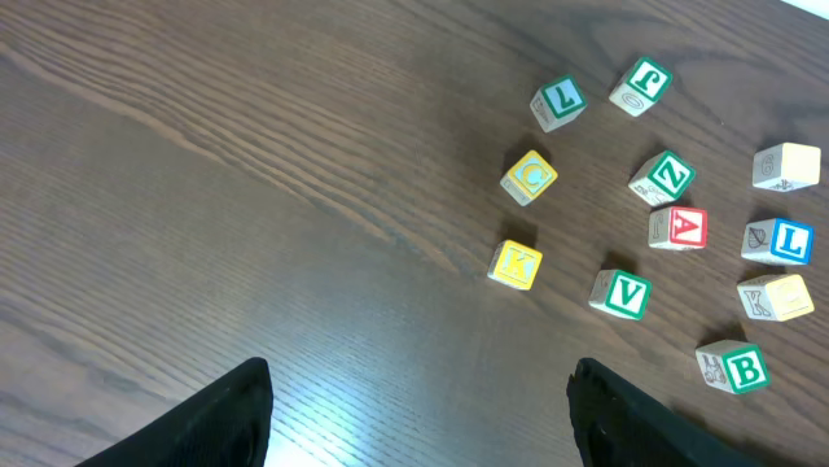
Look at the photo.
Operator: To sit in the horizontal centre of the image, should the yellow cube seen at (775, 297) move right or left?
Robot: left
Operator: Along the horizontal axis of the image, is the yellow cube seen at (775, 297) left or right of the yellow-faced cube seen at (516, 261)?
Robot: right
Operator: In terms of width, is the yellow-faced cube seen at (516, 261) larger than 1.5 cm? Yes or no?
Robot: yes
